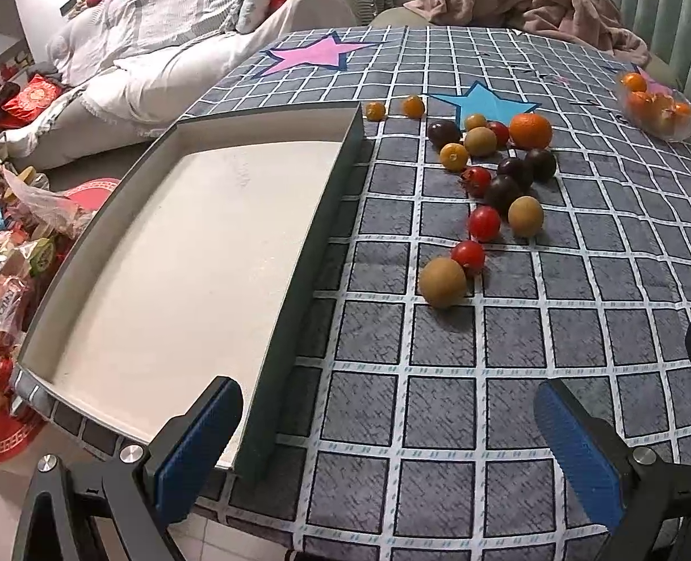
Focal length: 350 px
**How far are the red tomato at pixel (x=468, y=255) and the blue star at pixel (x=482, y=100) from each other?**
24.2 cm.

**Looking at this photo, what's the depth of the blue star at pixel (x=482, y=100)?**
32.7 cm.

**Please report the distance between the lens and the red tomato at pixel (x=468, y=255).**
19.1 cm.

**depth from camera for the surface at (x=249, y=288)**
21.3 cm.

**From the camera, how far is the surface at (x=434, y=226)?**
22.4 cm.

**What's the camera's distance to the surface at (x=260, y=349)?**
18.7 cm.

